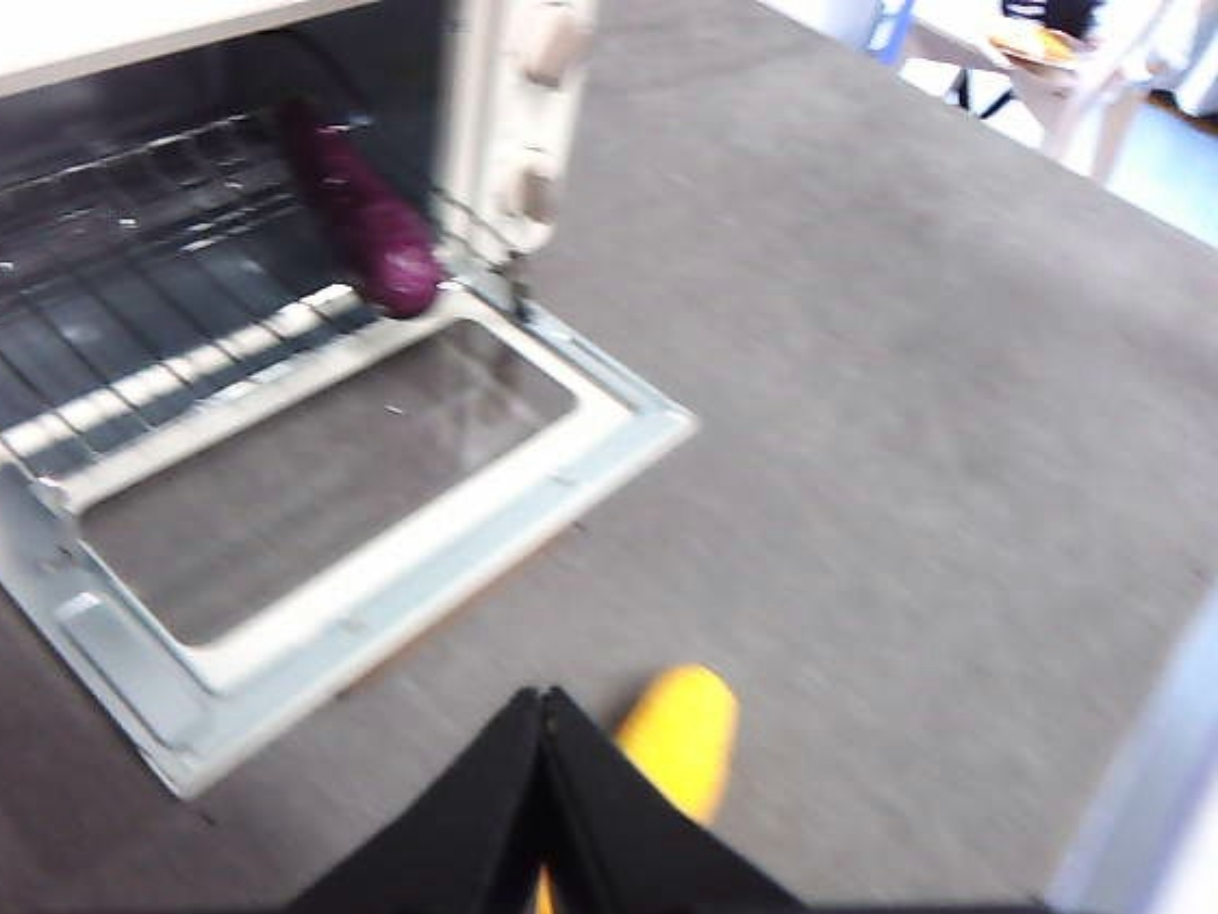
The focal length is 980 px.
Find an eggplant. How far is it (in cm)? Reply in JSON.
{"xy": [381, 237], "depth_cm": 44.0}
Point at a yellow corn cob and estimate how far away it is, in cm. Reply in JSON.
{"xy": [676, 737], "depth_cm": 37.9}
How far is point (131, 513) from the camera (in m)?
0.451
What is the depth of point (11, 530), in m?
0.380
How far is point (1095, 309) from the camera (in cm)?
68.9
